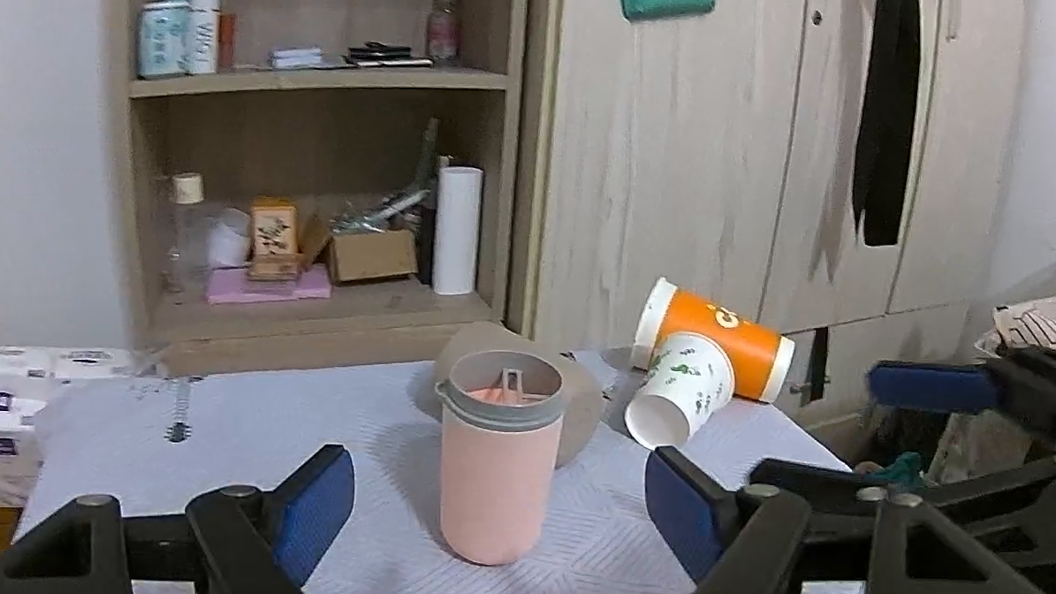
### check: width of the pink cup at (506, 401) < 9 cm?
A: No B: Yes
B: Yes

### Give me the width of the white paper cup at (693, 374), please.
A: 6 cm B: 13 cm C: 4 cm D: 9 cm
A: 6 cm

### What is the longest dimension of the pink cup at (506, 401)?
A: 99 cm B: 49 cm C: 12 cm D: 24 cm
C: 12 cm

